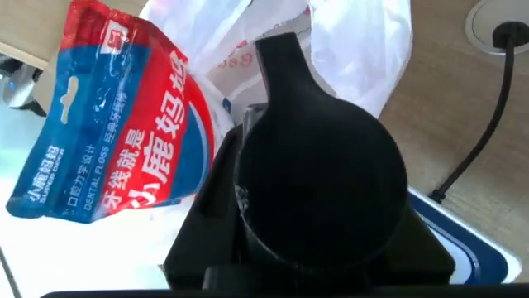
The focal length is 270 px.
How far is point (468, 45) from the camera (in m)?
0.23
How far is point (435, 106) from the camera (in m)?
0.23
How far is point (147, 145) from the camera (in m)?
0.21
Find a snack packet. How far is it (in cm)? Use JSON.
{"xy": [138, 123], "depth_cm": 20.0}
